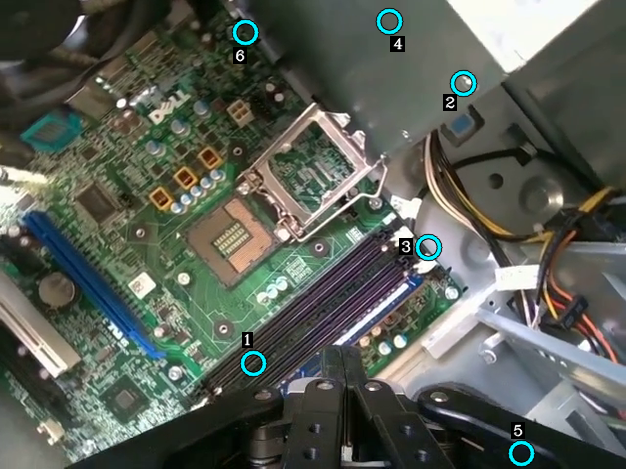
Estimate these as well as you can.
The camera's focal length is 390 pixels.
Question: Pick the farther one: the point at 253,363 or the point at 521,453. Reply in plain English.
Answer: The point at 253,363 sits farther back.

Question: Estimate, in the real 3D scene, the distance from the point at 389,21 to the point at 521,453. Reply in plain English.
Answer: Approximately 12.0 cm.

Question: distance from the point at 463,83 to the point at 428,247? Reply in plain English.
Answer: Around 14.8 cm.

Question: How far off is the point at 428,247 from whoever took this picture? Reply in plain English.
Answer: Depth: 24.4 cm.

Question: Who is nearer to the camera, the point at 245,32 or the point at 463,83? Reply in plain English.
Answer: Going with the point at 463,83.

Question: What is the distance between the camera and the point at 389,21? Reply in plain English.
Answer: I'd say 11.7 cm.

